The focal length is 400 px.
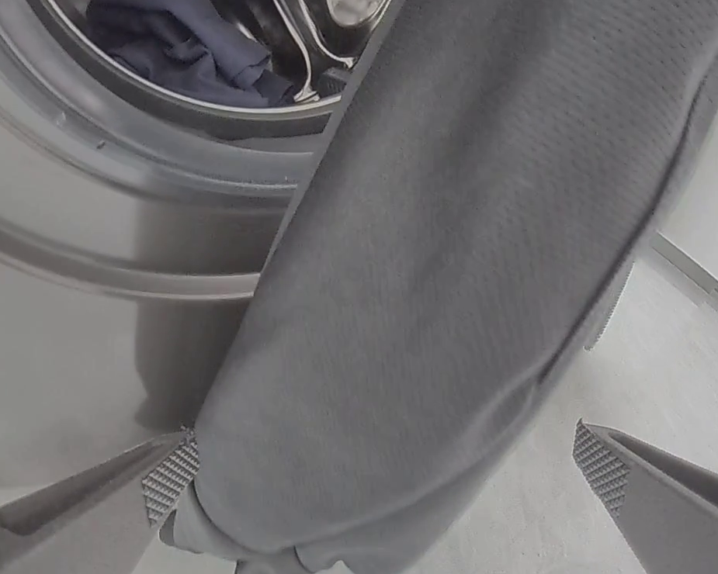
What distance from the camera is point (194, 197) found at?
7.41 inches

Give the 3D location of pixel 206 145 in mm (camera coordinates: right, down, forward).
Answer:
(-72, -65, 174)

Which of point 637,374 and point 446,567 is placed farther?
point 637,374

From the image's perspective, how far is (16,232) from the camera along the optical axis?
0.498ft

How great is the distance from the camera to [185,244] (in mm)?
209

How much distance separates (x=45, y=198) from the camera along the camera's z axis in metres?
0.152

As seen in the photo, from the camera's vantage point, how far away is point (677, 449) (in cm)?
63.8

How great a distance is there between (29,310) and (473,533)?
0.457 metres

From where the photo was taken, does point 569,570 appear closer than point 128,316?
No

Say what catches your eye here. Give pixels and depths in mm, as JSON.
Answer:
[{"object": "crumpled navy cloth", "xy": [178, 44], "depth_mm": 245}]

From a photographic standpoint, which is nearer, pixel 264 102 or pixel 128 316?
pixel 128 316

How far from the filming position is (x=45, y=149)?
0.453ft

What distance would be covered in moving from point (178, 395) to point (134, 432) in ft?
0.190

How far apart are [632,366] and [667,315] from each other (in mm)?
579

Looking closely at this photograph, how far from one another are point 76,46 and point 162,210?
9.5cm

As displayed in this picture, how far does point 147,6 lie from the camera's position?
0.227 meters

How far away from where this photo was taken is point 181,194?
0.603ft

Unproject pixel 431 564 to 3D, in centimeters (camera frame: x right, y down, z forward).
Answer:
(6.9, 28.4, 36.9)
